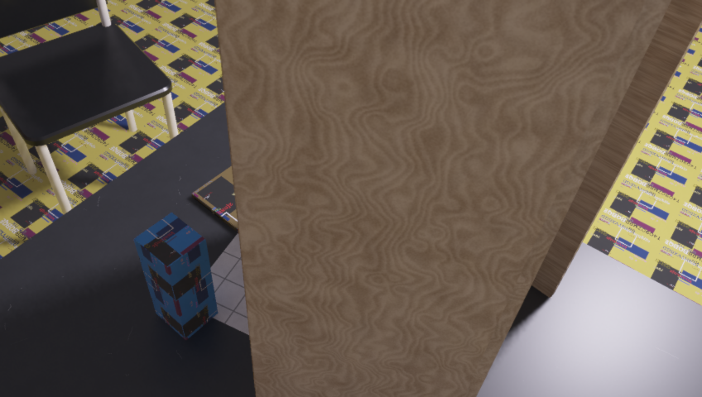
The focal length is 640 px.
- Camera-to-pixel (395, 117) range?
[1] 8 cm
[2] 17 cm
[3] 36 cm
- 3
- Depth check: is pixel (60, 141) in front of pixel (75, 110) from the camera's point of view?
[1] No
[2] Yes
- 1
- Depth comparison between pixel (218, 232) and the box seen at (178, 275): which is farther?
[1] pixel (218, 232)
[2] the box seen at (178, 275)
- 1
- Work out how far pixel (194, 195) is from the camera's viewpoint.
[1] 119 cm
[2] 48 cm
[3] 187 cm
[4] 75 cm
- 1
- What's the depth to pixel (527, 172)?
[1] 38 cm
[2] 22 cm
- 1
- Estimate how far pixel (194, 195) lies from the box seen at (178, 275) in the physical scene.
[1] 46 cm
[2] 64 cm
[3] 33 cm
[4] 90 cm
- 3
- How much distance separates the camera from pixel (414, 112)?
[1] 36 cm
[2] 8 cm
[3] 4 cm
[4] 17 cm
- 1
